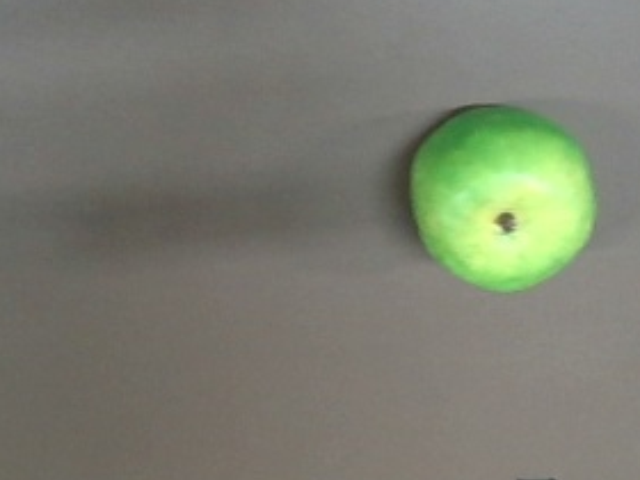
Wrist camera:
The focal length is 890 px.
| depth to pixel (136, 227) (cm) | 43.1 |
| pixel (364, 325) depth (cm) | 45.3 |
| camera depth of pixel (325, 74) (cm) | 40.8 |
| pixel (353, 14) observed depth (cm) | 39.8 |
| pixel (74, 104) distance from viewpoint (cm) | 40.9 |
